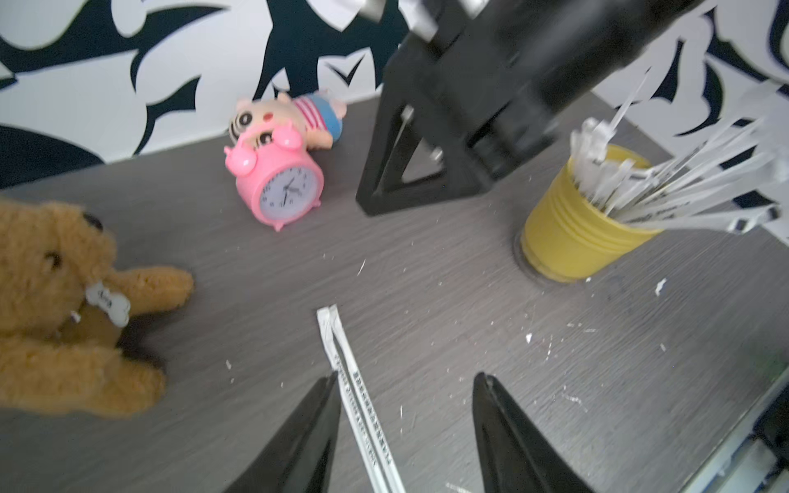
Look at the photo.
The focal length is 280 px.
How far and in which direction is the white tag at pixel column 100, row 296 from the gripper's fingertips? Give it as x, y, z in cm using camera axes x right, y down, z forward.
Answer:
[-26.9, 0.0, 15.0]
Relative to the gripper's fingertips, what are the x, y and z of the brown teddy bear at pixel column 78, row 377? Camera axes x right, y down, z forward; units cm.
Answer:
[-22.6, 4.2, 9.7]
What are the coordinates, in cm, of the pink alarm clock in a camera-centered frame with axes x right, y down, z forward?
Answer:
[-15.5, -7.4, 34.4]
